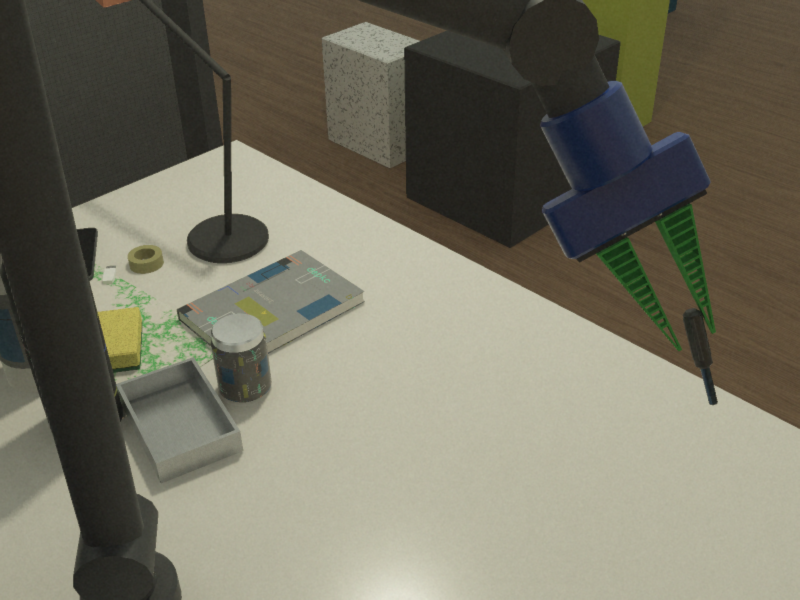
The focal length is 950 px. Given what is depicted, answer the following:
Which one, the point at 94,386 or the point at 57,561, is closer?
the point at 94,386

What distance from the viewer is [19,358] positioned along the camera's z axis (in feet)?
3.897

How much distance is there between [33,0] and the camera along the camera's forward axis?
1.621 meters

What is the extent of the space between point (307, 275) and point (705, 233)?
1587 millimetres

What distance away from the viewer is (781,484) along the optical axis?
1077mm

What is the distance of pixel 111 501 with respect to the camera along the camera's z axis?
2.736ft

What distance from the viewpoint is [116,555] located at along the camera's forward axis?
856 mm

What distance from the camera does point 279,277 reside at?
1.388 meters

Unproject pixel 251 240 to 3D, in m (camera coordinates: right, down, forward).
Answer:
(-0.231, -0.092, 1.476)

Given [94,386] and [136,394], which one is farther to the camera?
[136,394]

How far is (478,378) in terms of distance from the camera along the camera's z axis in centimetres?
123.2

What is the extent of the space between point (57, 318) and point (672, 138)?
517mm

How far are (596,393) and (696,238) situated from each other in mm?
424

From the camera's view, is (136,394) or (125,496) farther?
(136,394)

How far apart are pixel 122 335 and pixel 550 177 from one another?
1570mm

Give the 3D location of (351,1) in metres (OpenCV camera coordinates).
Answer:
(-0.215, -1.324, 4.211)

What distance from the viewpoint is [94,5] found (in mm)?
1703
